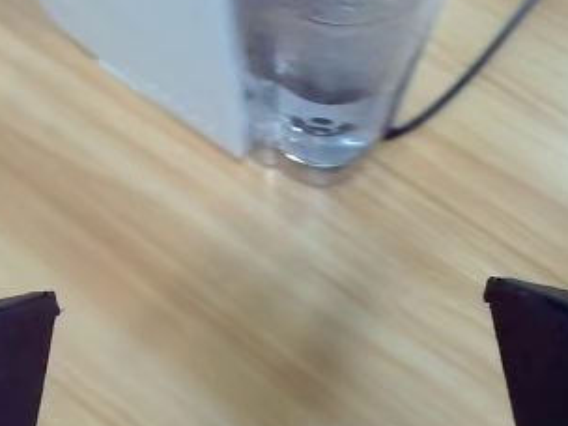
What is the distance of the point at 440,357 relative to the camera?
0.323 metres

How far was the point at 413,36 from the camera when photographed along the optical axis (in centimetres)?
26.2

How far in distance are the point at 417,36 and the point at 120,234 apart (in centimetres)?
20.4

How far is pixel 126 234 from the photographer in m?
0.354

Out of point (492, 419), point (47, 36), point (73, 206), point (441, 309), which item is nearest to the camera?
point (492, 419)

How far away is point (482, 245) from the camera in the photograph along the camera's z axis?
0.352m

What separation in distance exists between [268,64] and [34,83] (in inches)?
8.00

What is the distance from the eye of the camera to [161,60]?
0.333 m

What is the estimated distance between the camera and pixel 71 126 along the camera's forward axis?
1.262 ft

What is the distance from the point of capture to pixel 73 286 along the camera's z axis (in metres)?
0.339

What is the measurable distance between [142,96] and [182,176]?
6.5 cm

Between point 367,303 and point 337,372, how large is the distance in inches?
1.83

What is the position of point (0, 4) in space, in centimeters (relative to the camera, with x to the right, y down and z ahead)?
(-20.2, -14.6, 42.3)

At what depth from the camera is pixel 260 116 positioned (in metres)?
0.326

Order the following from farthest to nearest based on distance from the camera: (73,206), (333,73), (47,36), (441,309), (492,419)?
1. (47,36)
2. (73,206)
3. (441,309)
4. (492,419)
5. (333,73)

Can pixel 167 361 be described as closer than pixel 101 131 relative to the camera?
Yes

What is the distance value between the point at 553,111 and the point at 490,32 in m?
0.070

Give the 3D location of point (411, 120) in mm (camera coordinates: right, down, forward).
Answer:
(82, -58, 381)

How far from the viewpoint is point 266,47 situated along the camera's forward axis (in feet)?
0.874

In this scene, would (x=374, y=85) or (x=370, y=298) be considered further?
(x=370, y=298)

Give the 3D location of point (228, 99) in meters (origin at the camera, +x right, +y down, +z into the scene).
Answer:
(-0.030, -0.059, 0.316)

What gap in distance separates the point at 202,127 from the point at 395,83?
0.430ft
